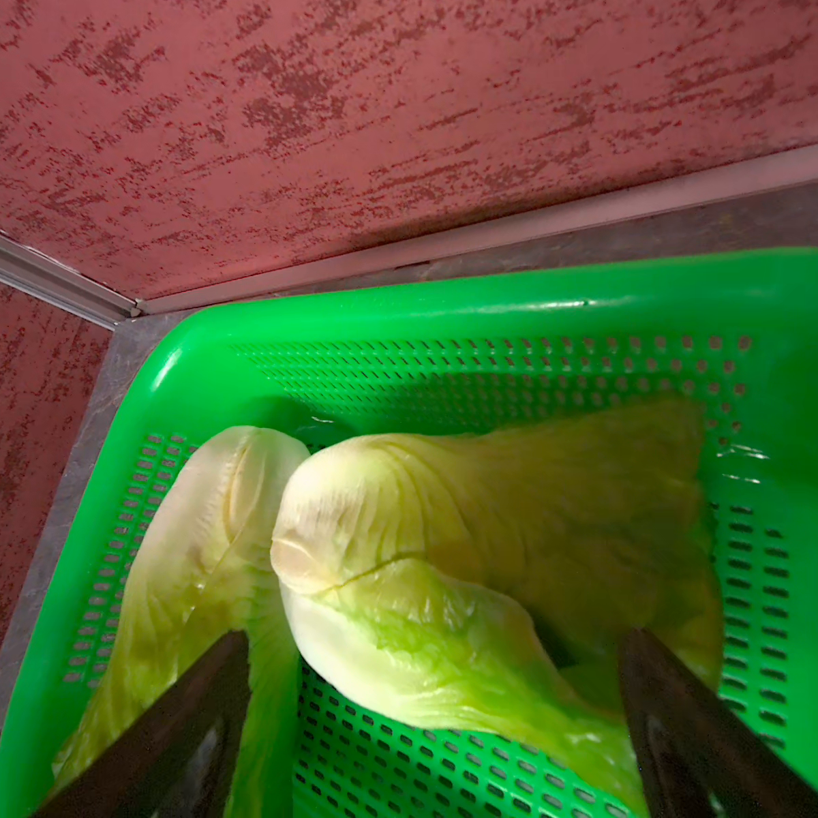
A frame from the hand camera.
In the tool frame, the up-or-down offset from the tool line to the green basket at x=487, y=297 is 4.7 centimeters up.
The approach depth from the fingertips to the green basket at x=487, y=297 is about 9.5 centimeters.
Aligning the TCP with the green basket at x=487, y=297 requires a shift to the right.
